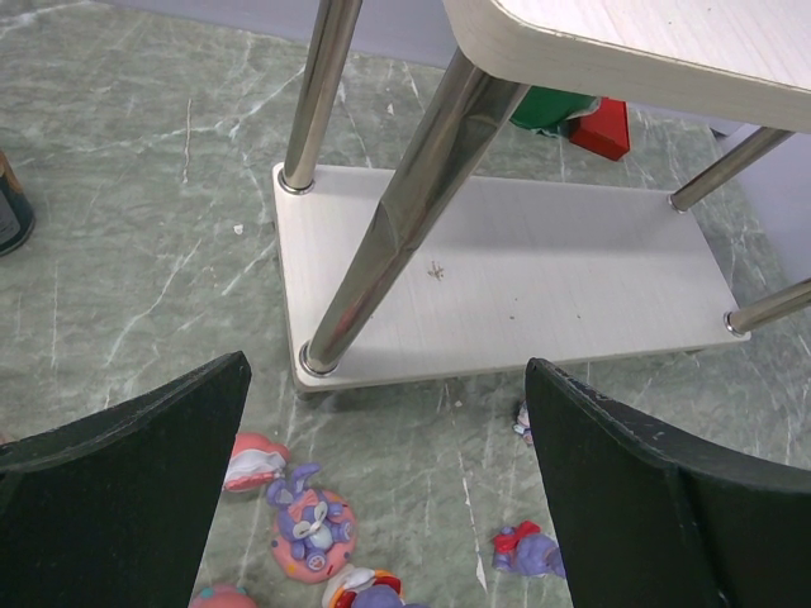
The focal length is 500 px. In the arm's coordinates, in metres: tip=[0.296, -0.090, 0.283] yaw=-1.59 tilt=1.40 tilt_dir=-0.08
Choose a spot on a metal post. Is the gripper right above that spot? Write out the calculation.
Metal post: pixel (336, 19)
Going straight down, the gripper lands at: (285, 476)
Error right in the picture ≈ -0.024 m (measured parallel to the ground, though from here the point appears right of the landing spot)
Error up in the picture ≈ 0.228 m
Picture right, in the arm's axes = (cos(yaw), sin(yaw)) = (cos(-1.59), sin(-1.59)) = (-0.019, -1.000)
Picture up, in the arm's axes = (-sin(yaw), cos(yaw)) = (1.000, -0.019)
Move = error right × picture right + error up × picture up = -0.024 × (-0.019, -1.000) + 0.228 × (1.000, -0.019) = (0.228, 0.020) m
Goal = tip + move = (0.296, -0.090) + (0.228, 0.020) = (0.524, -0.070) m
Distance to move = √(0.228² + 0.020²) = 0.229 m
Lined up (within 0.02 m)? 0.229 ≥ 0.02, so no
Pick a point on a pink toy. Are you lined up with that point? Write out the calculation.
Pink toy: pixel (257, 462)
Going straight down, the gripper lands at: (285, 476)
Error right in the picture ≈ -0.017 m
Error up in the picture ≈ 0.009 m
Picture right, in the arm's axes = (cos(yaw), sin(yaw)) = (cos(-1.59), sin(-1.59)) = (-0.019, -1.000)
Picture up, in the arm's axes = (-sin(yaw), cos(yaw)) = (1.000, -0.019)
Move = error right × picture right + error up × picture up = -0.017 × (-0.019, -1.000) + 0.009 × (1.000, -0.019) = (0.009, 0.017) m
Goal = tip + move = (0.296, -0.090) + (0.009, 0.017) = (0.305, -0.073) m
Distance to move = √(0.009² + 0.017²) = 0.019 m
Lined up (within 0.02 m)? 0.019 < 0.02, so yes
